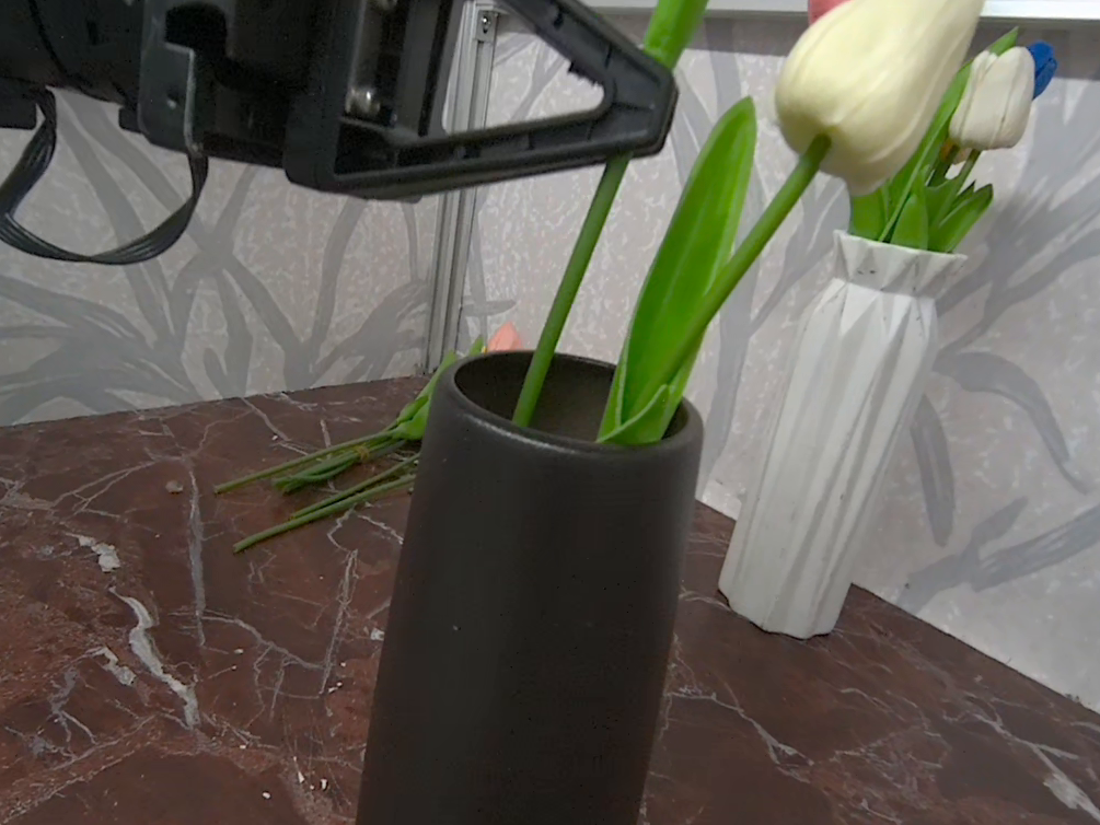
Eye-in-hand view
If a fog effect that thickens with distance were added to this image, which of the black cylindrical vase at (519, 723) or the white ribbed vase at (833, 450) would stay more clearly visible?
the black cylindrical vase

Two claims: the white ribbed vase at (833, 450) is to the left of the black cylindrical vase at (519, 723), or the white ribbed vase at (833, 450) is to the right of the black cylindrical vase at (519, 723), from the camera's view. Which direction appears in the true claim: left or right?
right

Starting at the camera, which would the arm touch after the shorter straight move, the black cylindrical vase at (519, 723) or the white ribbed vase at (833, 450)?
the black cylindrical vase

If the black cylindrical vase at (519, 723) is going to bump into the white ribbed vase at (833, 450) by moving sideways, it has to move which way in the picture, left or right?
right

